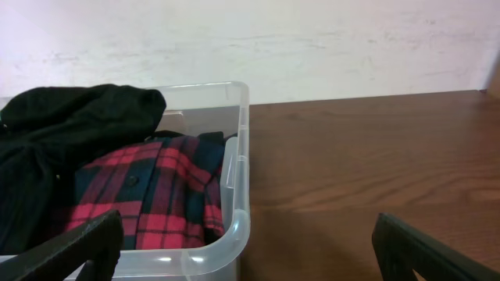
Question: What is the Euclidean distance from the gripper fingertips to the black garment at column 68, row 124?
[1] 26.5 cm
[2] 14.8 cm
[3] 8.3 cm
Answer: 1

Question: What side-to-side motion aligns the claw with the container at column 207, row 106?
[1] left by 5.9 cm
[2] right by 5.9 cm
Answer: 1

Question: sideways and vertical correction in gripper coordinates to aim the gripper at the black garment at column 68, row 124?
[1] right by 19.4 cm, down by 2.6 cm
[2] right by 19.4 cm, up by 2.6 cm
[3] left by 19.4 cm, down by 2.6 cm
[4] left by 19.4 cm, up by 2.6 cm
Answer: 3

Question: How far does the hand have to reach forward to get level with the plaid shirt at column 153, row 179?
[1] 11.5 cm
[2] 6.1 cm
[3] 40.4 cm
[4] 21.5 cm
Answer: 1

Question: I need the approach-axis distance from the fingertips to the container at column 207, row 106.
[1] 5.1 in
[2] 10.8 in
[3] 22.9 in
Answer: 2

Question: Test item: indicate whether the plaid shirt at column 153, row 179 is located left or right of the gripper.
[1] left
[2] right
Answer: 1

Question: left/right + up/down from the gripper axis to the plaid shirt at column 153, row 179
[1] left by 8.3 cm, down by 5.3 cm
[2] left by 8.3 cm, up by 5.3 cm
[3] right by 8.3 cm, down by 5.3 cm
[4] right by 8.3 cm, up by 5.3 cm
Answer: 1

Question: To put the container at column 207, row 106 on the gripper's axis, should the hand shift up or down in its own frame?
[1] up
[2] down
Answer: 2

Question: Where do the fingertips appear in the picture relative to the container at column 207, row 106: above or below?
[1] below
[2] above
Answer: 1

